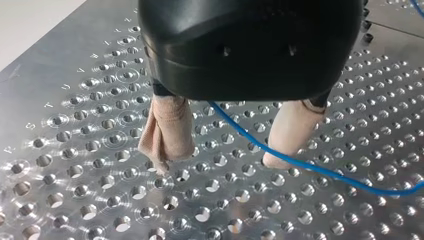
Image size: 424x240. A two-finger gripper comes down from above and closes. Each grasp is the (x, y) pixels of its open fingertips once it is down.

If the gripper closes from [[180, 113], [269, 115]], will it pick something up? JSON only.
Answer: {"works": false, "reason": "slips"}

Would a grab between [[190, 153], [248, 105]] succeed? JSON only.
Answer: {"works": true}

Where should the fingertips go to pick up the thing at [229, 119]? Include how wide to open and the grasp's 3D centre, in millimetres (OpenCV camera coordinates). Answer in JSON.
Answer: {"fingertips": [[180, 129], [274, 132]], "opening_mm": 67, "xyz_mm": [9, 1, 212]}

